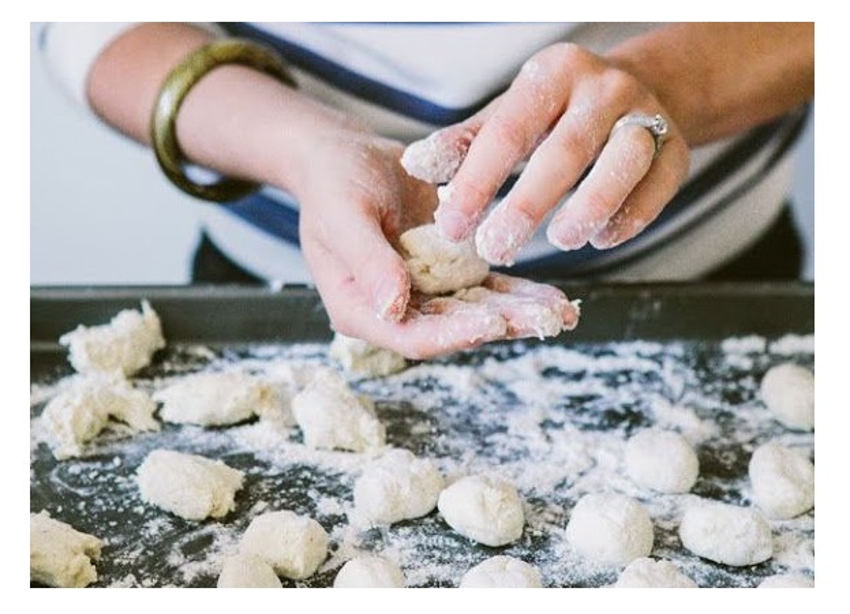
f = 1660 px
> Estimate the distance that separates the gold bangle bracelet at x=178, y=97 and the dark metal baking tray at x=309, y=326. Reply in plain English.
approx 10.5 cm
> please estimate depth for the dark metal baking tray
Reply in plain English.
Somewhere near 67.0 cm.
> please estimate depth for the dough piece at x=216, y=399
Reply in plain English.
Approximately 61.6 cm.
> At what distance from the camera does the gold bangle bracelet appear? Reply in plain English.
64.7 cm, roughly.
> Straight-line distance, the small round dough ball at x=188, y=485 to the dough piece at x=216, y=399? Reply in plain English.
Looks like 5.3 cm.
